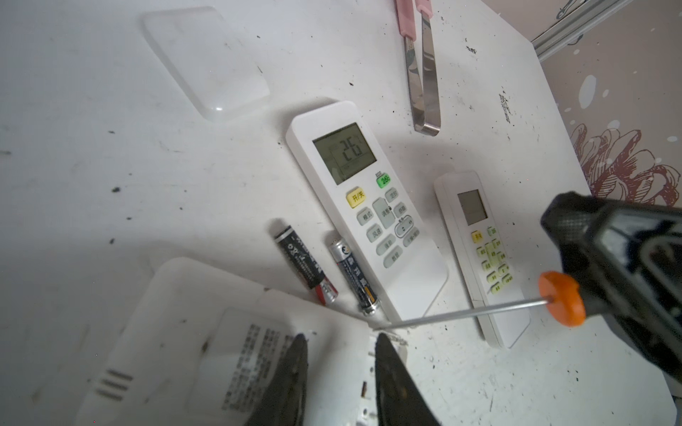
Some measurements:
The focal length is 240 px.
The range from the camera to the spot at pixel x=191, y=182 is 109 mm.
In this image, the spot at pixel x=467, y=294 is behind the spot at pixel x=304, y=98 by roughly 35 mm.
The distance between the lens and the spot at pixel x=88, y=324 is 81 mm.
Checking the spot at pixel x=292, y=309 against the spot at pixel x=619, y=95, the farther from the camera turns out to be the spot at pixel x=619, y=95.
